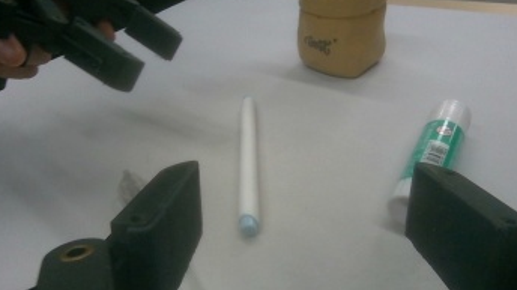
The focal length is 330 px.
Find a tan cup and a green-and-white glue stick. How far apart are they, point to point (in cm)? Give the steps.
Tan cup: pixel (341, 11), depth ≈ 26.9 cm
Green-and-white glue stick: pixel (438, 148), depth ≈ 18.9 cm
Offset in the image plane ≈ 12.3 cm
Depth offset = 26.9 - 18.9 = 8.0 cm
Distance = sqrt(offset in the image plane^2 + depth offset^2) = sqrt(12.3^2 + 8.0^2) = 14.7 cm
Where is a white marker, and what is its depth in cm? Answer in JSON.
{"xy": [250, 194], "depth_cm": 20.6}
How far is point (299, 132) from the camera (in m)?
0.261
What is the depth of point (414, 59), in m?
0.323
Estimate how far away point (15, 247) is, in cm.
21.6
